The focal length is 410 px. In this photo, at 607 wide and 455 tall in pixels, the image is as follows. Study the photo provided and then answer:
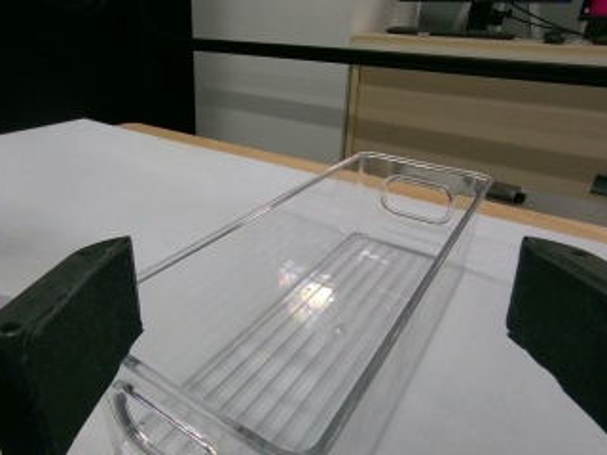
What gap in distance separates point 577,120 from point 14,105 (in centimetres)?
157.7

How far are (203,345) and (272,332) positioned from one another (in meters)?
0.044

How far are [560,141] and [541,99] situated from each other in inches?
5.31

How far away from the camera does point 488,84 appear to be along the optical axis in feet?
4.153

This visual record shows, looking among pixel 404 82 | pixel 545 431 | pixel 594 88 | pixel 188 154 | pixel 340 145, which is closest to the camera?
pixel 545 431

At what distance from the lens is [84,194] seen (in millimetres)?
409

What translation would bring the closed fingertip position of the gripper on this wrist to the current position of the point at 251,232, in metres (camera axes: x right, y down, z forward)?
(-0.032, -0.004, 0.108)

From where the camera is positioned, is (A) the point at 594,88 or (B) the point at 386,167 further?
(A) the point at 594,88

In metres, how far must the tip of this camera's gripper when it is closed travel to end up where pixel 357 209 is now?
0.231

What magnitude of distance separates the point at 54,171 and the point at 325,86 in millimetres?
1216

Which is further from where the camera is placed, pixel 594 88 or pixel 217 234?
pixel 594 88

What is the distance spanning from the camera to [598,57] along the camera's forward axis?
1050 mm

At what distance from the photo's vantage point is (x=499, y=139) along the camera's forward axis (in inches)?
51.94

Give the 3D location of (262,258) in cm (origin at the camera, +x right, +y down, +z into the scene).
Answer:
(-2.4, 1.8, 23.9)

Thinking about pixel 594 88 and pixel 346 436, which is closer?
pixel 346 436

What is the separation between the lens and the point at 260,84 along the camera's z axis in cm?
165.4

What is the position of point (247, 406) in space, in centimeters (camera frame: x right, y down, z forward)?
(-2.7, 8.5, 19.4)

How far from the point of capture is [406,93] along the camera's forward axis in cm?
140.8

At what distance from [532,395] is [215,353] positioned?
0.163 metres

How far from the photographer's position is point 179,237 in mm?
339

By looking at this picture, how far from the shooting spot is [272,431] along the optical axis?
0.601 ft

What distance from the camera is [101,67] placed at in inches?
51.59

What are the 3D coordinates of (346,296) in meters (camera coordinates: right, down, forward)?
(0.028, 0.046, 0.275)

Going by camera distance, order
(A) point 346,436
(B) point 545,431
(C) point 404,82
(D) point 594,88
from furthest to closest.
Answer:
1. (C) point 404,82
2. (D) point 594,88
3. (B) point 545,431
4. (A) point 346,436

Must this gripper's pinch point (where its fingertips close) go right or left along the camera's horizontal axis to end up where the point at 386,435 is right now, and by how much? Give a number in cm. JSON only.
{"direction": "right", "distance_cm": 3.3}

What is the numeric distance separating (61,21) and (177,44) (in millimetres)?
387

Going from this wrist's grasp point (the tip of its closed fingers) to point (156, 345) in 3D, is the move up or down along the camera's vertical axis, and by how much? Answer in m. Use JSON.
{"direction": "down", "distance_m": 0.047}
